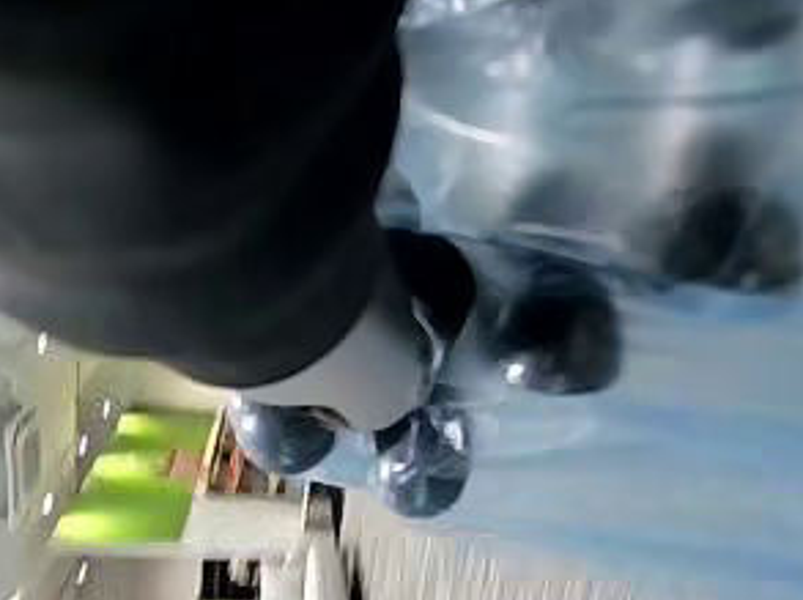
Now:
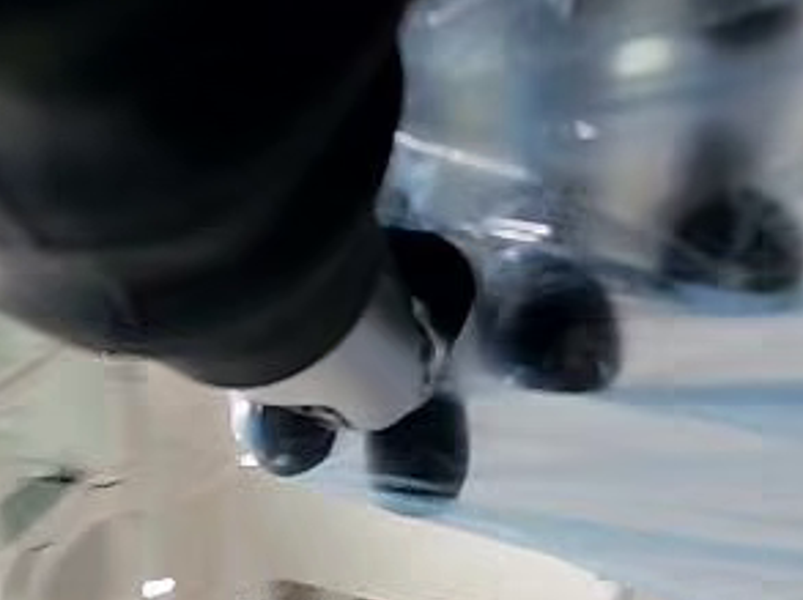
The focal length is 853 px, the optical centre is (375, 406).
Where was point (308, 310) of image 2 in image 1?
on the gripper
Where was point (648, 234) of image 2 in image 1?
moved
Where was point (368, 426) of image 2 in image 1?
on the gripper
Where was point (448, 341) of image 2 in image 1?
on the gripper
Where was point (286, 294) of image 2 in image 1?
on the gripper
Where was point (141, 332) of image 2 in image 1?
on the gripper
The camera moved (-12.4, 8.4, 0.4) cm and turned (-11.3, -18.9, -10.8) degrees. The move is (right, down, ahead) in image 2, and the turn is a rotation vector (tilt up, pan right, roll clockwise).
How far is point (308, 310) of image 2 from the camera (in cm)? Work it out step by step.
In image 1: it moves with the camera, so can't triangulate
Estimated depth: about 6.7 cm
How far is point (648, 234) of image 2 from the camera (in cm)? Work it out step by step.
In image 1: it moved, so can't triangulate
Estimated depth: about 16.9 cm
